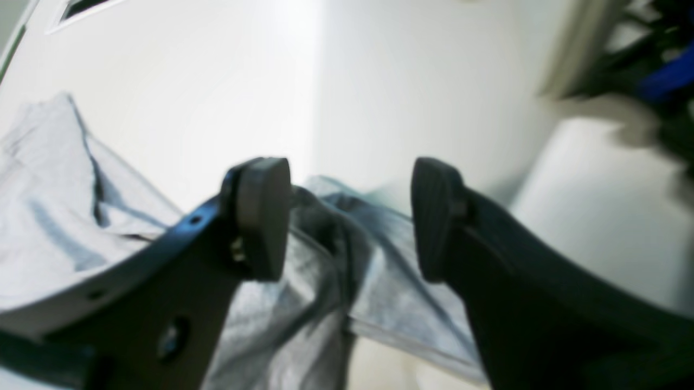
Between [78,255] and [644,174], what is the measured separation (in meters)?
0.51

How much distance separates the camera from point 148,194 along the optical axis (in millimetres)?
315

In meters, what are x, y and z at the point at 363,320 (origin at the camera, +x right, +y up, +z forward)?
(0.011, -0.090, 0.213)

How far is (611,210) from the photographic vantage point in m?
0.19

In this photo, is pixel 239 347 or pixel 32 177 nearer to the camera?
pixel 239 347

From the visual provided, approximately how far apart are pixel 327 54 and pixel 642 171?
262 mm

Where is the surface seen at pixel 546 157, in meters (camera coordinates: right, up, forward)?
(0.142, 0.027, 0.211)

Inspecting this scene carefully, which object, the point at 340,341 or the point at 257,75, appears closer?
the point at 340,341

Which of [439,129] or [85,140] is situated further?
[85,140]

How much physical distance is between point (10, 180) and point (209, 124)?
1.097ft

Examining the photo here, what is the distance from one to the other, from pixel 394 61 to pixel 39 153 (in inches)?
18.88

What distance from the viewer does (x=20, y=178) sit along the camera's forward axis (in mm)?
393

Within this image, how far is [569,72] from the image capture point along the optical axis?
0.20 meters

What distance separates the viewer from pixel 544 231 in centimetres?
20.2

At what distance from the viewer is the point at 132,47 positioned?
1.253 ft

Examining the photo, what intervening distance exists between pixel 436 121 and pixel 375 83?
0.219ft

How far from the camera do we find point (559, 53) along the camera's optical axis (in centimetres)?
19.4

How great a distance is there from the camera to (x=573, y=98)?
0.706 ft

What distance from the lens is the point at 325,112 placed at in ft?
0.90

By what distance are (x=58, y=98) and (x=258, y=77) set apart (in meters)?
0.33

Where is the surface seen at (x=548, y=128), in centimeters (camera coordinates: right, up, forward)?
(14.6, 4.9, 21.5)
